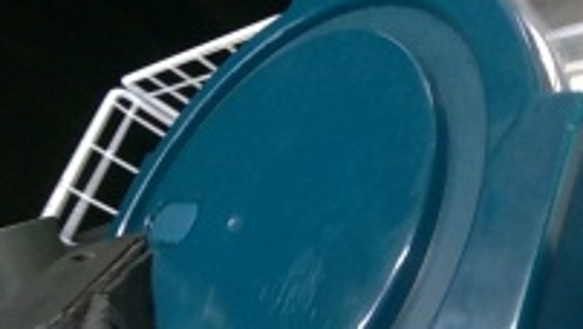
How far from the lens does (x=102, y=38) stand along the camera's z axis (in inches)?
50.46

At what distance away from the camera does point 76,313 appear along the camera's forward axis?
0.270 ft

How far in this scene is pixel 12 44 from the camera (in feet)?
3.963

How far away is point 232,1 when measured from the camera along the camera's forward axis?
1.330 m

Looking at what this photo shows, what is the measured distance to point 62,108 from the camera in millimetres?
1257

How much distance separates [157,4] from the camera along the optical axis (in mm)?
1318

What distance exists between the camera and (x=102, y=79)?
128.9cm

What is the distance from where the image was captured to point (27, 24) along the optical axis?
121.9cm
